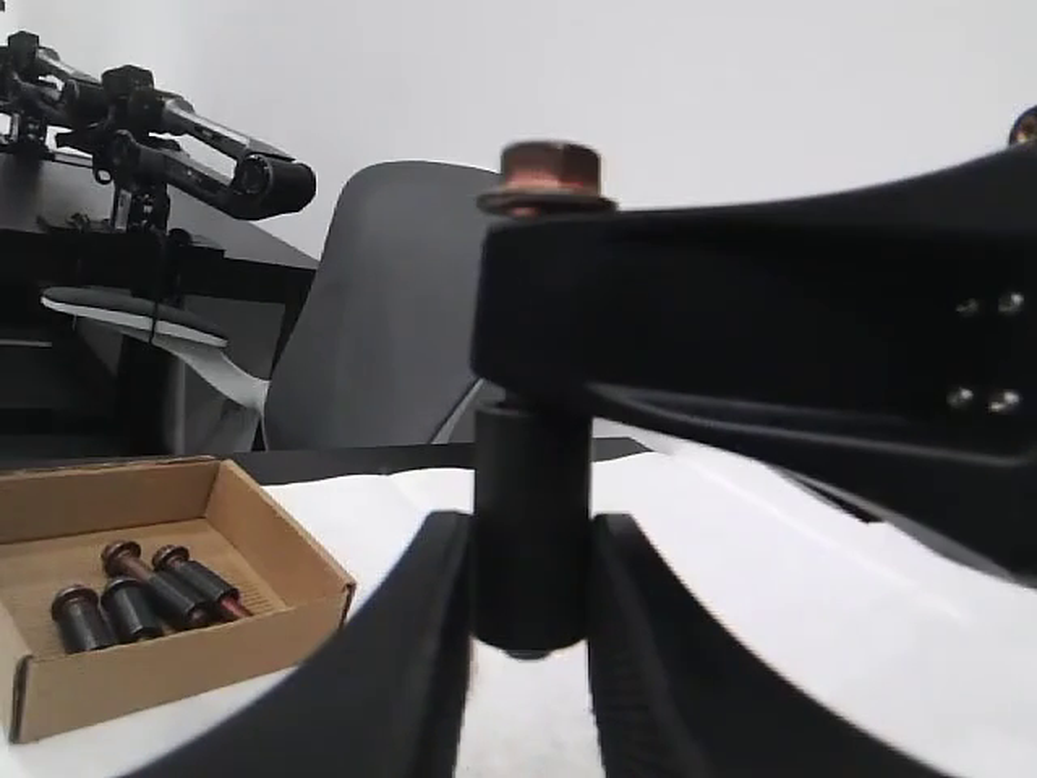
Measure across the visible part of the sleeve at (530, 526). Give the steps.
True span: about 1.6 cm
Opposite edges: (473, 525), (588, 528)
Span in pixels = sqrt((588 - 473)^2 + (528 - 525)^2) = 115 px
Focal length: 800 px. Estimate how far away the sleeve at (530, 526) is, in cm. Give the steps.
Depth = focal length * true span / span in pixels = 800 * 1.6 / 115 = 11.1 cm
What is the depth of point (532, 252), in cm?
9.6
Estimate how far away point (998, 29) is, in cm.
70.5
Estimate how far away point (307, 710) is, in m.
0.068
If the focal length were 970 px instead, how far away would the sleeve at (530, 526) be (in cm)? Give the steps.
Depth = focal length * true span / span in pixels = 970 * 1.6 / 115 = 13.5 cm
